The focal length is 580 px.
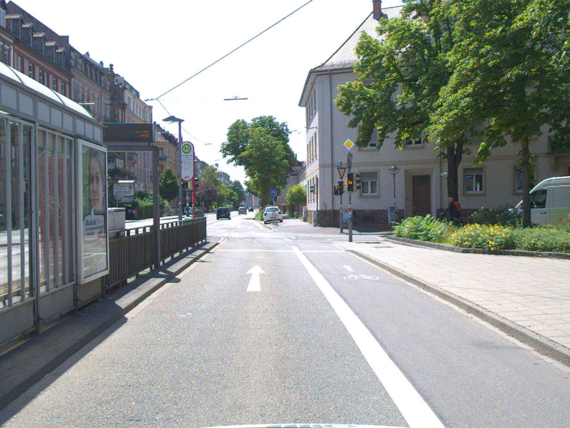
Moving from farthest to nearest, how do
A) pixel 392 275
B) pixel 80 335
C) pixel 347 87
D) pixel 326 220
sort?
pixel 326 220
pixel 347 87
pixel 392 275
pixel 80 335

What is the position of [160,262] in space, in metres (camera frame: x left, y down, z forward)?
(2.87, 1.07, 13.29)

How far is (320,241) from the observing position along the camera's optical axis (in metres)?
26.6

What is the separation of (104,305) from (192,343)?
252cm

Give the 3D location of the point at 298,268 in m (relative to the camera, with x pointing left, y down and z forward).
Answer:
(-0.34, 1.33, 14.95)

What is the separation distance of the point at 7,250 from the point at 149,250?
22.3ft

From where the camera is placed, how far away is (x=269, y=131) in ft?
262

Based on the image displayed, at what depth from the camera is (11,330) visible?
5.61 metres

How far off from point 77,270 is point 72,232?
48cm

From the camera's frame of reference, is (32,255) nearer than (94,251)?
Yes

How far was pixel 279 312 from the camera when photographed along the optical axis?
8494 millimetres

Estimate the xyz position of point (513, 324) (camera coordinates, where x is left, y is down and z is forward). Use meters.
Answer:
(-2.89, 1.33, 7.29)

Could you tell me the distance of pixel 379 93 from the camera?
35233mm

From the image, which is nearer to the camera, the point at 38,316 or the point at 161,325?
the point at 38,316

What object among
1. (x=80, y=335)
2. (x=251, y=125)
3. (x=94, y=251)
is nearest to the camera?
(x=80, y=335)

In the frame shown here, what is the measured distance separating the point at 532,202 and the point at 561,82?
6.10 meters

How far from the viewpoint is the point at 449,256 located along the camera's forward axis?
15.6 m

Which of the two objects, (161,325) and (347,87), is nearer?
(161,325)

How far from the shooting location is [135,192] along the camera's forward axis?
239 feet

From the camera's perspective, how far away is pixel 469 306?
8.71 meters

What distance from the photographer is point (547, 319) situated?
7.53 metres

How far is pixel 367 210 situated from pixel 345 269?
2464 centimetres

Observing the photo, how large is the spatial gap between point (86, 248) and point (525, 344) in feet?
18.7
